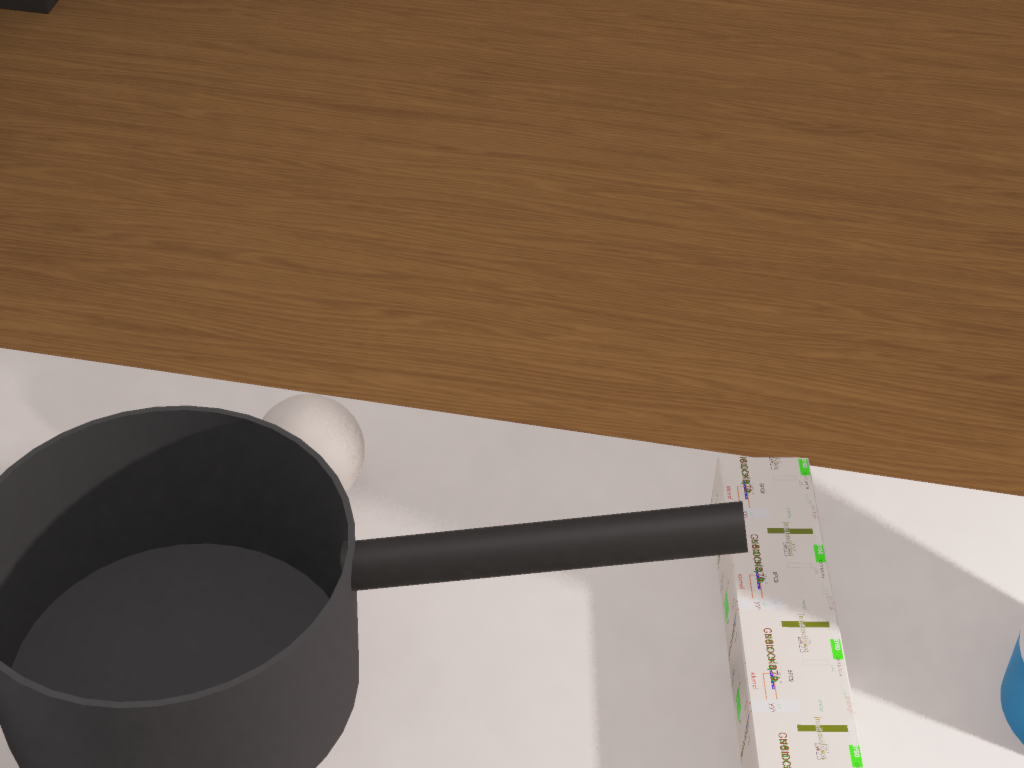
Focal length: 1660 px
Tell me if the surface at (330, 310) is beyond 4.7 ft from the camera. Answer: yes
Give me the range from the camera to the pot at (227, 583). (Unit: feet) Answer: 3 ft
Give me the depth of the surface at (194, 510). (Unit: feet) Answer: 3 ft
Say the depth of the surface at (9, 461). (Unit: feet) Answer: 3 ft
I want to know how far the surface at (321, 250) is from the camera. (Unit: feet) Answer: 7 ft
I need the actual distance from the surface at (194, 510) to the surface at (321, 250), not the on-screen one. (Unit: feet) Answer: 4 ft
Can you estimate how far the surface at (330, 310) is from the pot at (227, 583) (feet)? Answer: 4 ft
